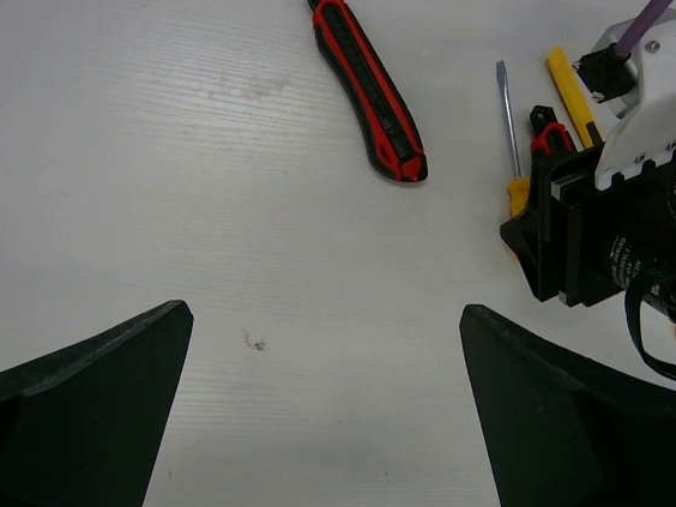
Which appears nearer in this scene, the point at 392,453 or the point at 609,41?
the point at 609,41

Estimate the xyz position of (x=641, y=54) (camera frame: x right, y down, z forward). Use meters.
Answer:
(0.132, -0.087, 0.201)

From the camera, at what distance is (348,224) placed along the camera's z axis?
35.2 cm

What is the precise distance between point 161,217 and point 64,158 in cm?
7.7

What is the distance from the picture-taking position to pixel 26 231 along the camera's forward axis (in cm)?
32.7

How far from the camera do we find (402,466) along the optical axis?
1.199 feet

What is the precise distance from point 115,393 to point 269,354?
25.1cm

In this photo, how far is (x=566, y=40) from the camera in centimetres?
36.4

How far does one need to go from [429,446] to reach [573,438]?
0.316 m

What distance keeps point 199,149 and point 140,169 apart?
0.044 meters

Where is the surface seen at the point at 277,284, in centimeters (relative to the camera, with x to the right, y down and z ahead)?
(-4.5, 2.3, 34.8)

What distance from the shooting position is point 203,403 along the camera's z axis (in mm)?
346

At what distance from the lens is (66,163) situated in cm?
32.8

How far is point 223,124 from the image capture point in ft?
1.110

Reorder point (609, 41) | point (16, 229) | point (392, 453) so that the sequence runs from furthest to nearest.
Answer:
point (392, 453)
point (16, 229)
point (609, 41)

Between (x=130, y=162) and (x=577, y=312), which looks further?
(x=577, y=312)

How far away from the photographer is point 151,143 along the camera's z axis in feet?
1.094

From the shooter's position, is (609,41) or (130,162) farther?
(130,162)

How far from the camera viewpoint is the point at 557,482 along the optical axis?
8.3 cm

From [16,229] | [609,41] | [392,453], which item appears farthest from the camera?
[392,453]

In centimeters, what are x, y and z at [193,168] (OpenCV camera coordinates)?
(-10.4, -6.1, 33.8)

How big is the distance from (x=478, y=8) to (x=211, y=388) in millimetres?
351

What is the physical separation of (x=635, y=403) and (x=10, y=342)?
0.382m
